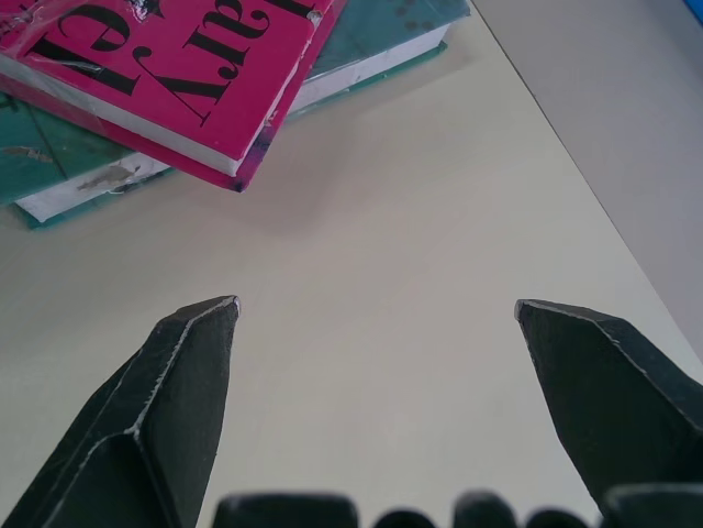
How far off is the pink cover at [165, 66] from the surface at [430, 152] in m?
Approximately 0.149 meters.
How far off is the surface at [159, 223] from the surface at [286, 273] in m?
Approximately 0.063 meters.
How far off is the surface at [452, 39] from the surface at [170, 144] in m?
Approximately 0.197 meters.
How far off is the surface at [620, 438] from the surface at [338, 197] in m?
Approximately 0.180 meters.
